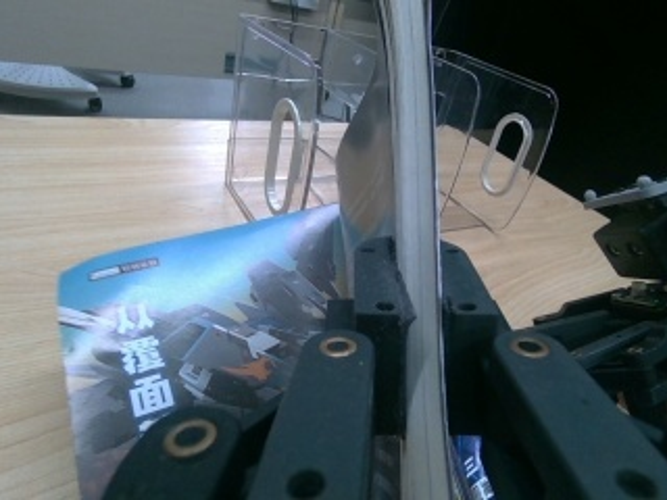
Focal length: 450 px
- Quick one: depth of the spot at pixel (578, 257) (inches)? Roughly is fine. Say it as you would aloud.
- Eighteen inches.
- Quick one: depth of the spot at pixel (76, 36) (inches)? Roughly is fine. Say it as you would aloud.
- Fifty-one inches.
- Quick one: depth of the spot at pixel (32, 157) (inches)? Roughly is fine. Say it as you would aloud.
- Fifteen inches.
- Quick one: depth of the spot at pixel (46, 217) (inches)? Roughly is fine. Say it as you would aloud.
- Thirteen inches.
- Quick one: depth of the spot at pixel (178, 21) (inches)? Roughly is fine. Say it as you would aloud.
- Fifty-four inches.
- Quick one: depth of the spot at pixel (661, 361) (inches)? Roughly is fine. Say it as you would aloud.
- Six inches.
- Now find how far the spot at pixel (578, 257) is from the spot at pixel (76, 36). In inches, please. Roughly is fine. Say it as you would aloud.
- Fifty-five inches.
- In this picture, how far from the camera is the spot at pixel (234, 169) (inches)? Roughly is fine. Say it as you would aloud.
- Sixteen inches.
